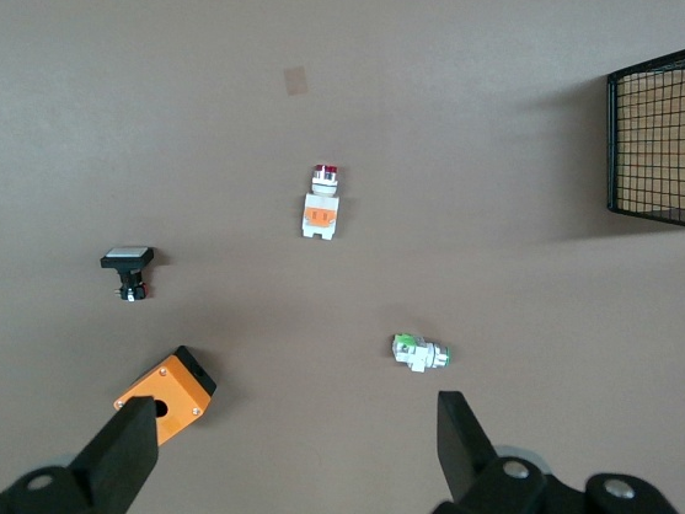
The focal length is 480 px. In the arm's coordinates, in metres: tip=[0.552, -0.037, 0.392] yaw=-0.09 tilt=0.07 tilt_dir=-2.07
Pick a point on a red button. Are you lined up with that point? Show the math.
Red button: at (322, 203)
Spot straight below the gripper: (330, 228)
Error right in the image ≈ -0.008 m
Error up in the image ≈ 0.028 m
Image right, in the arm's axes = (cos(yaw), sin(yaw)) = (cos(-0.09), sin(-0.09)) = (0.996, -0.090)
Image up, in the arm's axes = (-sin(yaw), cos(yaw)) = (0.090, 0.996)
Move = error right · image right + error up · image up = -0.008 · (0.996, -0.090) + 0.028 · (0.090, 0.996) = (-0.005, 0.029) m
New position = tip + move = (0.552, -0.037) + (-0.005, 0.029) = (0.547, -0.008) m
Length of the move = √((-0.005)² + 0.029²) = 0.029 m
Lined up (within 0.02 m)? 0.029 ≥ 0.02, so no
